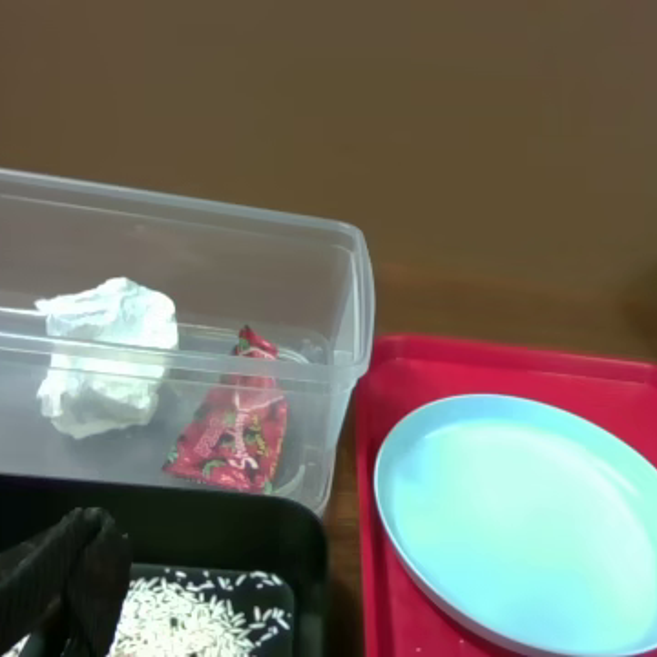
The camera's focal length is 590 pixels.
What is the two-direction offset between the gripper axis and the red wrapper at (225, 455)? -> left 10 centimeters, down 13 centimeters
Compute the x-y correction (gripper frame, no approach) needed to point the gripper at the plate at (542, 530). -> right 7 centimeters, down 18 centimeters
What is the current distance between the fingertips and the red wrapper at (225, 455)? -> about 25 centimeters
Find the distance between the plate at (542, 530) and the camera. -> about 34 centimeters
